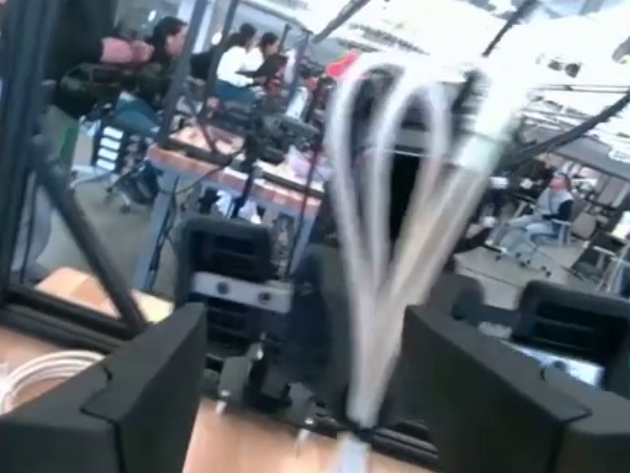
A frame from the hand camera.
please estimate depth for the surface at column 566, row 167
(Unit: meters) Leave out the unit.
4.641

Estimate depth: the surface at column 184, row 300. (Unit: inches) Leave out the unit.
8.8

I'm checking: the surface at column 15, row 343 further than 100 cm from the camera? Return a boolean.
False

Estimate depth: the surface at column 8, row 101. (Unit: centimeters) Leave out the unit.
46.2

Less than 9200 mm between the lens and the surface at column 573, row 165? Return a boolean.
True

